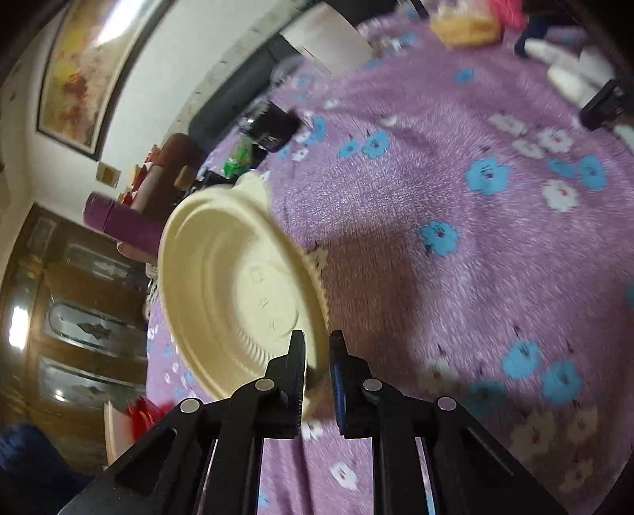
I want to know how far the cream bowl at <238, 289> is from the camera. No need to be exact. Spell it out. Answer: Seventeen centimetres
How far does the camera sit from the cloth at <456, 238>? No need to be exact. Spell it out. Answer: Eleven centimetres
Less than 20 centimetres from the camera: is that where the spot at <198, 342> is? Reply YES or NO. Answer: YES
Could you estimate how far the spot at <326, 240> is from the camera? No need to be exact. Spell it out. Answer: Eighteen centimetres
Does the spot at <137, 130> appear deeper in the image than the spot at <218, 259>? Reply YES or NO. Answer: YES
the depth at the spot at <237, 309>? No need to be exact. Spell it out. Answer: Seventeen centimetres
